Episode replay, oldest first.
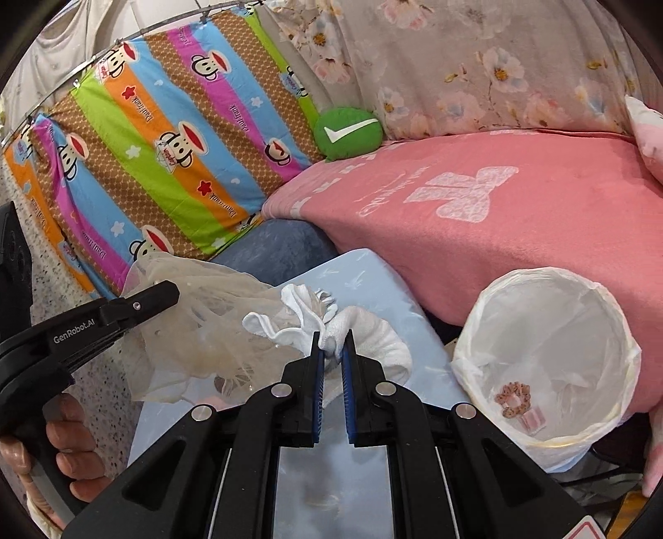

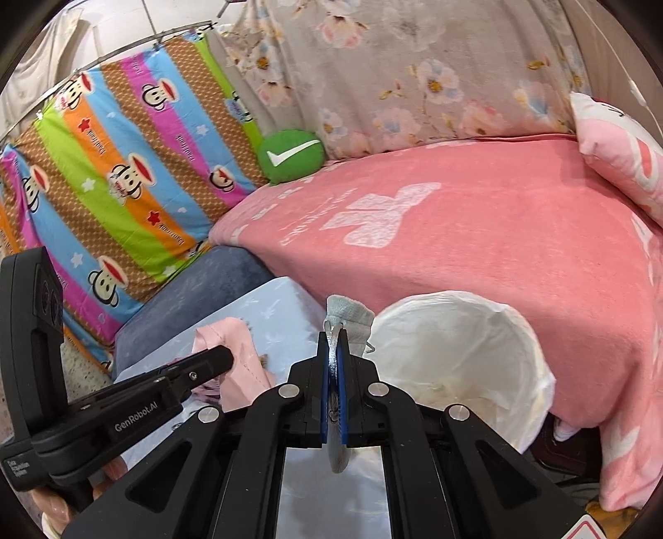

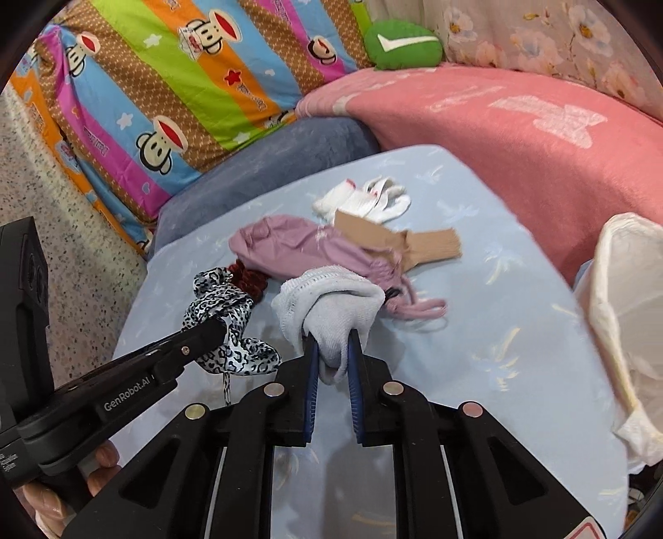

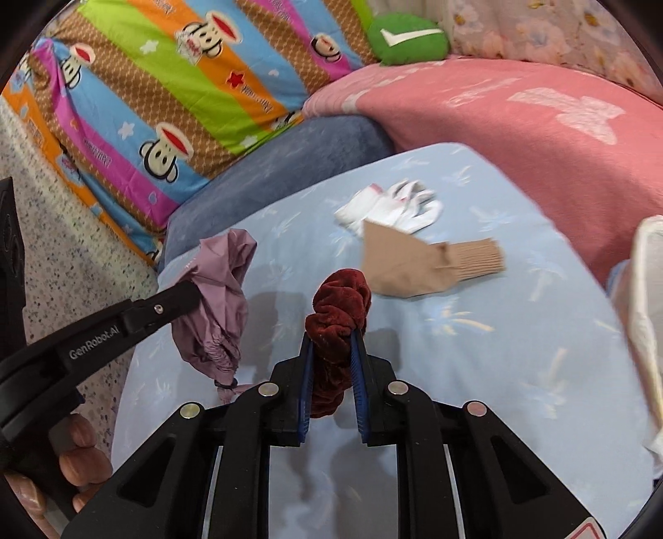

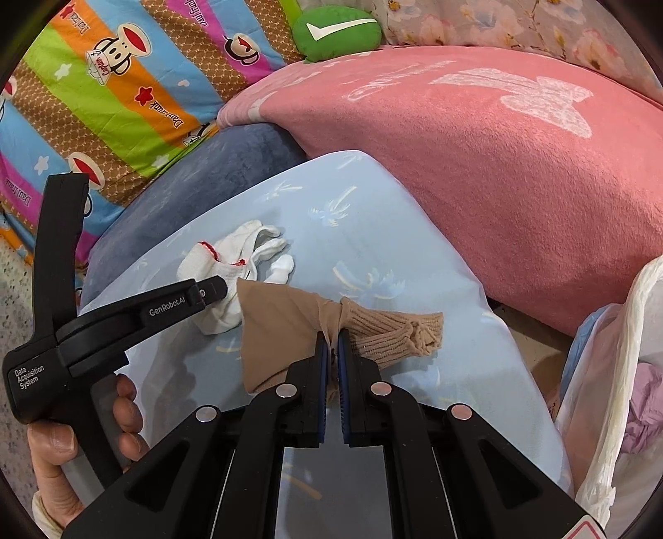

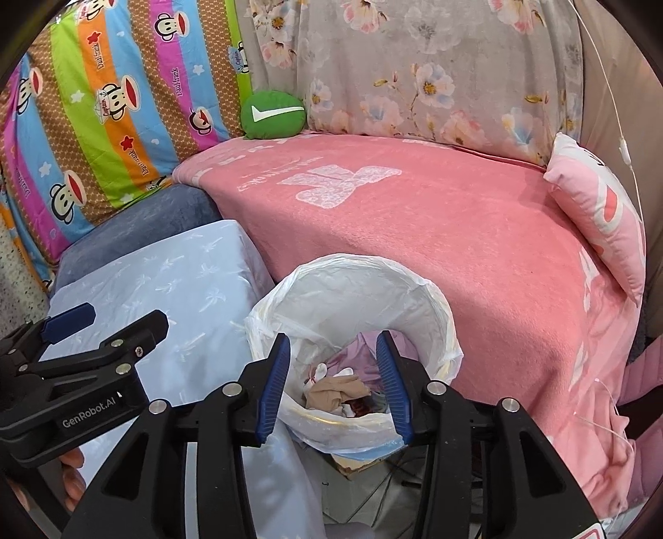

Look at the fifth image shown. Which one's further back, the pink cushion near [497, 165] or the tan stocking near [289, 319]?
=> pink cushion
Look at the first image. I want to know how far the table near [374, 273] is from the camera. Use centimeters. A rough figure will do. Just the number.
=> 48
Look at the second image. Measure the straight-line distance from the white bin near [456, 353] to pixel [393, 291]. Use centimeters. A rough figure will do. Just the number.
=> 15
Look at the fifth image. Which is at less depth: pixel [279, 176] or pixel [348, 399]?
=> pixel [348, 399]
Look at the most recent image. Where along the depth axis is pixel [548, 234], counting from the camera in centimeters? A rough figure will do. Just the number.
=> 35
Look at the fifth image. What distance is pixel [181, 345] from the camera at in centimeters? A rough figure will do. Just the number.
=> 18
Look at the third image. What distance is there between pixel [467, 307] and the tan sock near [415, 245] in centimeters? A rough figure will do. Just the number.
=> 7
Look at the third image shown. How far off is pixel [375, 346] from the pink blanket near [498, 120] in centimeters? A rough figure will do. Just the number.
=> 39
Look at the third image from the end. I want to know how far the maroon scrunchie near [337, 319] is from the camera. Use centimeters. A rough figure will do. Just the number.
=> 11
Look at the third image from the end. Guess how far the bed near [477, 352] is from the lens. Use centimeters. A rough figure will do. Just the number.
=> 16
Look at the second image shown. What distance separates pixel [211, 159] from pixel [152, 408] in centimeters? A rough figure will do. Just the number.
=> 127
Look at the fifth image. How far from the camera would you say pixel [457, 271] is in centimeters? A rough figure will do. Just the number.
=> 15
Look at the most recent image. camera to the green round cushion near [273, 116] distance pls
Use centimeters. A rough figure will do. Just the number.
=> 110
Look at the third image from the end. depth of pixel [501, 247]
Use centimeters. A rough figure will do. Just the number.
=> 20
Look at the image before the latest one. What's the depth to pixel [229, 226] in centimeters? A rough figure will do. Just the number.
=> 26
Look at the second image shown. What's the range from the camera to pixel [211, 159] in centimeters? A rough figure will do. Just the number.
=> 105
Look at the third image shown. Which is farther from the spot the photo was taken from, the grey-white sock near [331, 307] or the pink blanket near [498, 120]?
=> pink blanket
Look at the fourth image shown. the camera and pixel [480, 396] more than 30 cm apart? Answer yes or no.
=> No
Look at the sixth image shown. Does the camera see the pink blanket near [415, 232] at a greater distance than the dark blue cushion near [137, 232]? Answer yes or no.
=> No
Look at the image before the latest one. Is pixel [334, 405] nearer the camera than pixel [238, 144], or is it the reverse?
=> pixel [334, 405]
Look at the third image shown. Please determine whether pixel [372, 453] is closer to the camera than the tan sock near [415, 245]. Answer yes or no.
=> Yes
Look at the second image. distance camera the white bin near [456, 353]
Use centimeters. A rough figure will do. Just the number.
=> 37
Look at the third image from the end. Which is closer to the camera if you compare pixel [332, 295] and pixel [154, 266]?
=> pixel [332, 295]
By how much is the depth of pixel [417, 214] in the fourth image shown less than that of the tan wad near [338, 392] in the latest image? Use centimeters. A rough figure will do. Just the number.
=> 11
